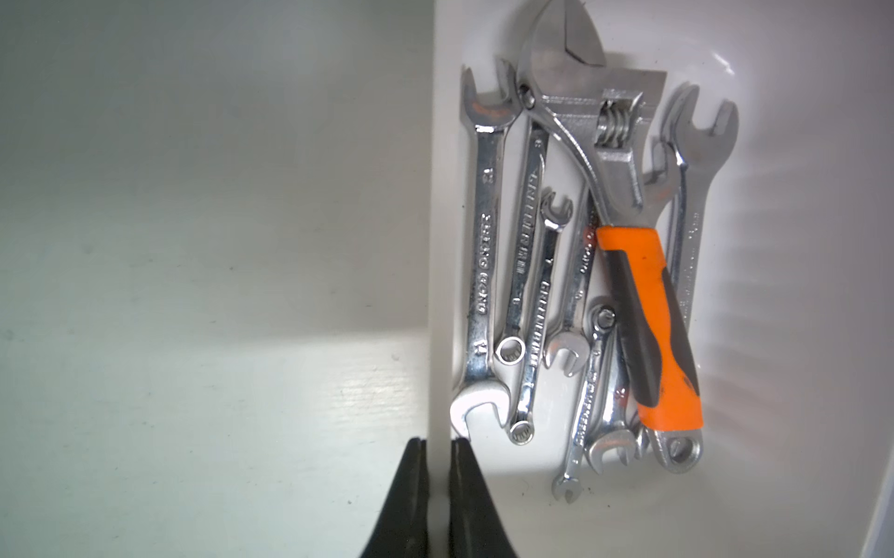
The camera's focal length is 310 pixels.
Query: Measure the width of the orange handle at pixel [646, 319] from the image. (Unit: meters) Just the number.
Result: 0.027
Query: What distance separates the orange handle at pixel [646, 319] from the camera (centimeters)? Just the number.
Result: 13.8
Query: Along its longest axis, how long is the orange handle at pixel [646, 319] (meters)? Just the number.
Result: 0.092
